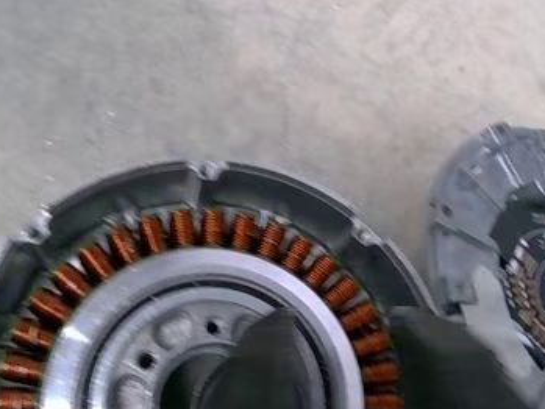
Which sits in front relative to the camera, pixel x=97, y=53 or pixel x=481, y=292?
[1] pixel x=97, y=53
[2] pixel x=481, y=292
2
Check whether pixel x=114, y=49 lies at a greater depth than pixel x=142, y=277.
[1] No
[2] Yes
2
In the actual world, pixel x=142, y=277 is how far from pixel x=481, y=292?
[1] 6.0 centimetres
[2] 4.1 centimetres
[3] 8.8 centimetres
1
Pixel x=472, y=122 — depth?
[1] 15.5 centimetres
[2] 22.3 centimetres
1
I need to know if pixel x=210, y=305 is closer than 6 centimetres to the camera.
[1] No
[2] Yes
1
